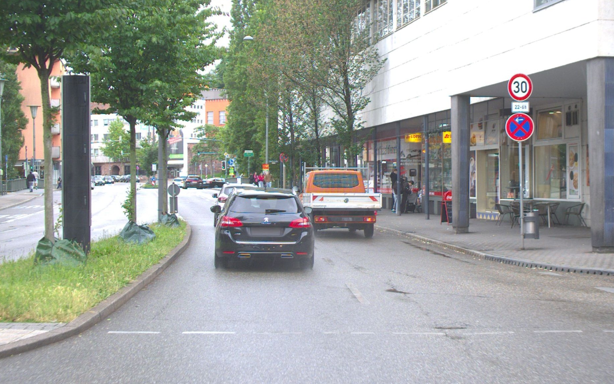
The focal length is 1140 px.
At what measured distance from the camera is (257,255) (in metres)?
19.0

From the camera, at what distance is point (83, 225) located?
18.6 meters

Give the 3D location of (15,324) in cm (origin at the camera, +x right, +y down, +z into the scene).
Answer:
(-310, 140, 1209)

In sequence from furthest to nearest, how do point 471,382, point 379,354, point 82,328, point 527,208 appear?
point 527,208
point 82,328
point 379,354
point 471,382

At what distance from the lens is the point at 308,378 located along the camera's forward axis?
30.0 feet

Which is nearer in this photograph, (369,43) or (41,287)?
(41,287)

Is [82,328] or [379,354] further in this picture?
[82,328]

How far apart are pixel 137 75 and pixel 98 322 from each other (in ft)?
40.0

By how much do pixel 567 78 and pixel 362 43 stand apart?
65.2 ft

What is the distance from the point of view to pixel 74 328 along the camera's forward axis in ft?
38.0

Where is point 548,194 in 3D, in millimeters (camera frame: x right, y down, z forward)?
(7844, 84, 36972)

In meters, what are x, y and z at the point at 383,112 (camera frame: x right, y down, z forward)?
(3.32, -3.46, 49.53)

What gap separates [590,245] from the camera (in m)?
25.6

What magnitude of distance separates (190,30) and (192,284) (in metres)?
7.46

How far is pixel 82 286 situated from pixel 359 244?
52.3ft

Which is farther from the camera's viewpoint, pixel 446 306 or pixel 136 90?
pixel 136 90

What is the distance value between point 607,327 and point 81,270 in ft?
24.6

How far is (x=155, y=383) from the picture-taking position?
28.7 ft

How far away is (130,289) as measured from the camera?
1512cm

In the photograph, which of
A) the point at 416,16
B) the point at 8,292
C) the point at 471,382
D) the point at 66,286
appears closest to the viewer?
the point at 471,382

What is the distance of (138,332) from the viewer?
11.8 meters

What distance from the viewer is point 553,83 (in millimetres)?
27005

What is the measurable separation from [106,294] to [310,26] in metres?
42.3
